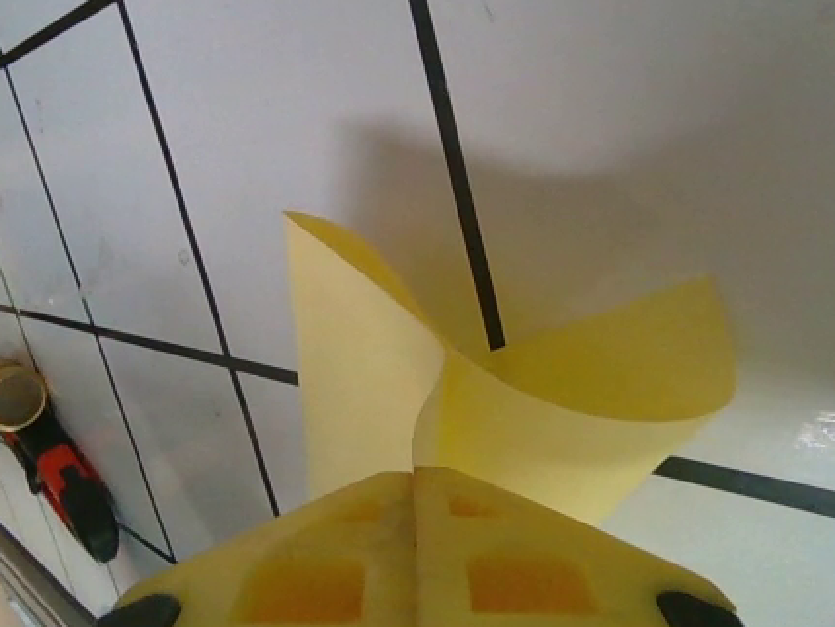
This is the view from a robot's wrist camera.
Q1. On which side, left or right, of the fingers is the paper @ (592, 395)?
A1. Right for the paper @ (592, 395).

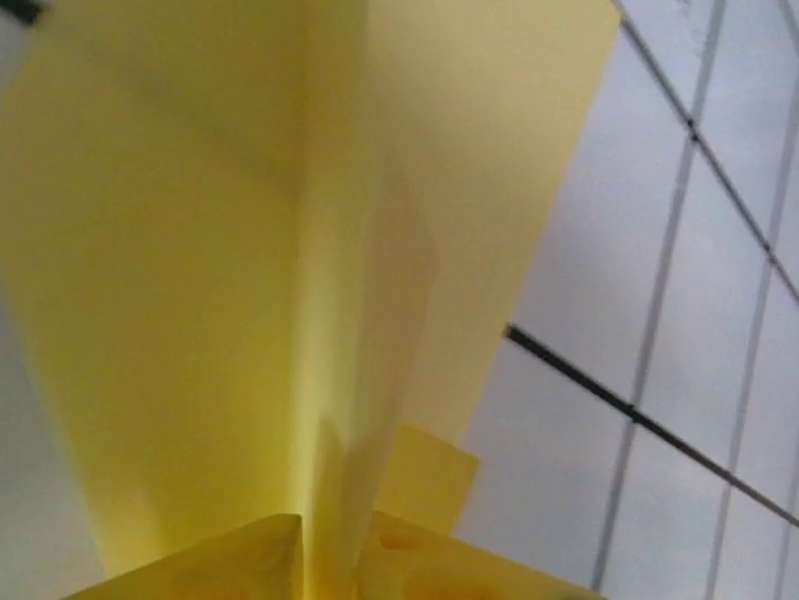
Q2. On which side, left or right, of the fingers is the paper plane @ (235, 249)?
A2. Left for the paper plane @ (235, 249).

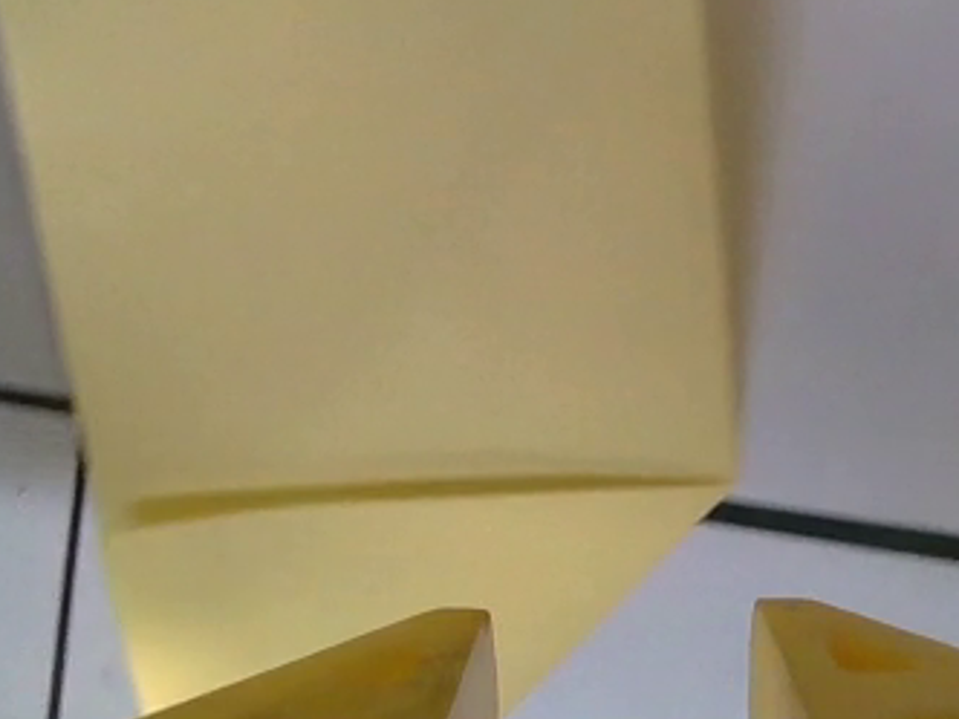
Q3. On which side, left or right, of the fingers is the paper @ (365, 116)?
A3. Left for the paper @ (365, 116).

